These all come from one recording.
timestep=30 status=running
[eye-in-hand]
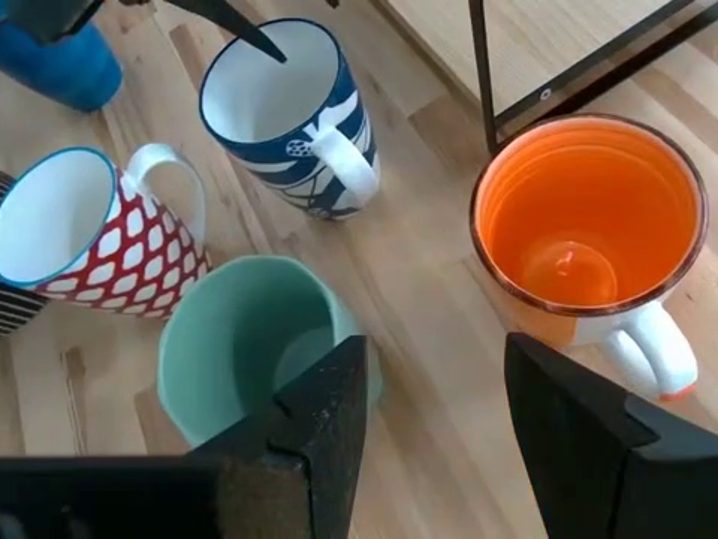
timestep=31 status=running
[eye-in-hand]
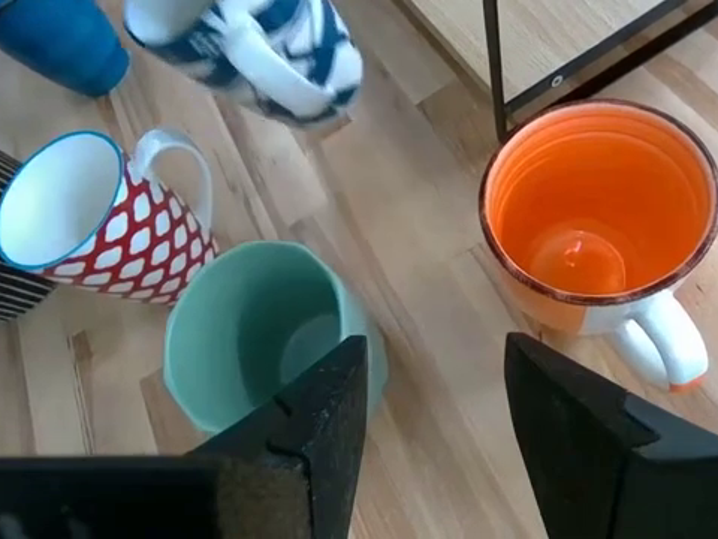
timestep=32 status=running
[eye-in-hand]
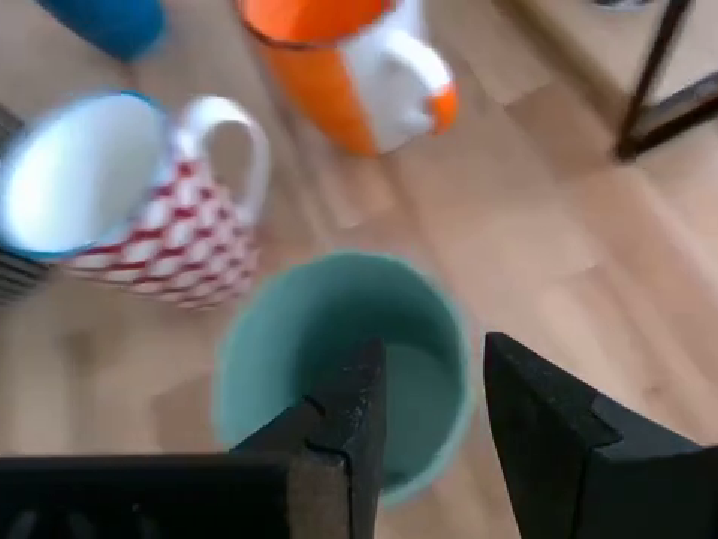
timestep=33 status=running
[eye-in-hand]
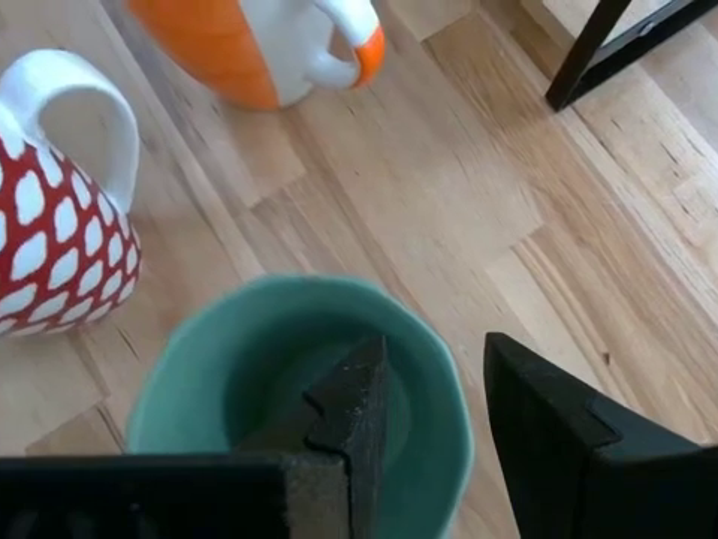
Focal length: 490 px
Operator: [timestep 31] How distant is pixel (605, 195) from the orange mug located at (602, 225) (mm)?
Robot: about 29 mm
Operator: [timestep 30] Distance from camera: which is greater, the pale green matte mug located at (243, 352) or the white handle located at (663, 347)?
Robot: the pale green matte mug
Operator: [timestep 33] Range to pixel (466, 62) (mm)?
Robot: about 253 mm
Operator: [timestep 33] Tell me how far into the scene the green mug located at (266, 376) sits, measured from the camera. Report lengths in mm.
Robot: about 203 mm
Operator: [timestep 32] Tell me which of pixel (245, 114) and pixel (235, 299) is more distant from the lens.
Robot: pixel (235, 299)
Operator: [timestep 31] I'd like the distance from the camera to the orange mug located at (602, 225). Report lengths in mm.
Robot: about 250 mm
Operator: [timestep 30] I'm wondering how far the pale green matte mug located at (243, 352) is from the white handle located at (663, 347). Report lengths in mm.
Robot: about 206 mm
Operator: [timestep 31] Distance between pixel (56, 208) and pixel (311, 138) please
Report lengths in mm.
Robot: about 173 mm
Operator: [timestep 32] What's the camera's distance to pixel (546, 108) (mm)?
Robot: about 290 mm
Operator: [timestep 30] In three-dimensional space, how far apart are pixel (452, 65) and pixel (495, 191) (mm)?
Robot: about 139 mm
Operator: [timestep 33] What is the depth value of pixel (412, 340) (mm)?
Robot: about 139 mm
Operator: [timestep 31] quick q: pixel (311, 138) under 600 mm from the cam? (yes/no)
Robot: yes
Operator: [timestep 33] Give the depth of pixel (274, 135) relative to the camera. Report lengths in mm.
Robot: about 253 mm
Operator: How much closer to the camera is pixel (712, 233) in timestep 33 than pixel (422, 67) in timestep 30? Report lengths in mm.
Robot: 142 mm
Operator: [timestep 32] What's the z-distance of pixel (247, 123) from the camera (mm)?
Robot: about 233 mm
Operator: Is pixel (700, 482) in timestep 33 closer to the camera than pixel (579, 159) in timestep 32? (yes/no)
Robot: yes
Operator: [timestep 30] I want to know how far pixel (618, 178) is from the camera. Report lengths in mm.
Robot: about 203 mm
